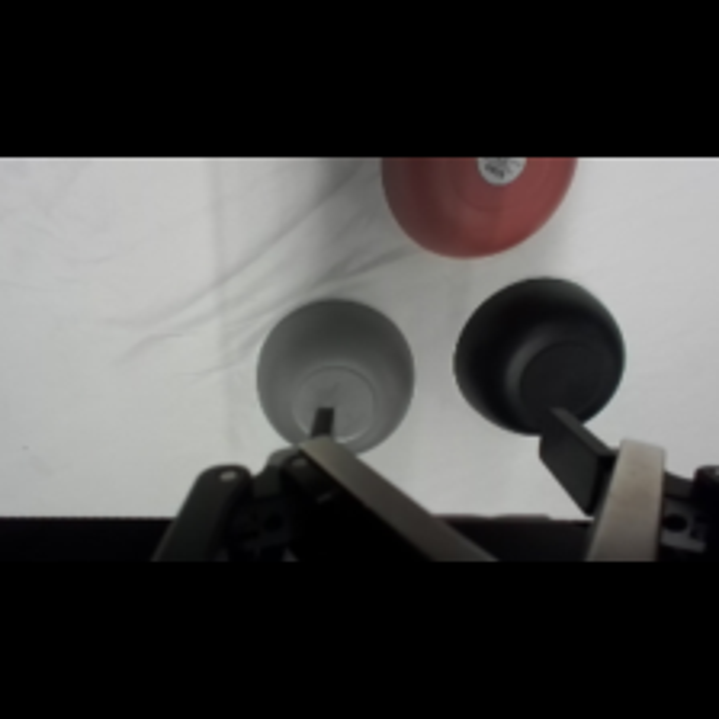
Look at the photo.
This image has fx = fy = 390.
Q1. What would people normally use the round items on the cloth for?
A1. Holding or serving food

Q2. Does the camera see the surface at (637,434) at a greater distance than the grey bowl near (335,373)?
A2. Yes.

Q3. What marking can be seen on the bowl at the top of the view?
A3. A round, pale sticker with dark print

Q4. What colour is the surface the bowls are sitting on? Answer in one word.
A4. White

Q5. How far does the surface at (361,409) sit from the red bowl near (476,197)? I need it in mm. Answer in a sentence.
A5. It comes to 220 mm.

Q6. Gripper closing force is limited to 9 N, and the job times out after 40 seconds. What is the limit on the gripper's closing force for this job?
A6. 9 N

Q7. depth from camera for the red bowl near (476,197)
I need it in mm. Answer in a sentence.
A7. Its depth is about 338 mm.

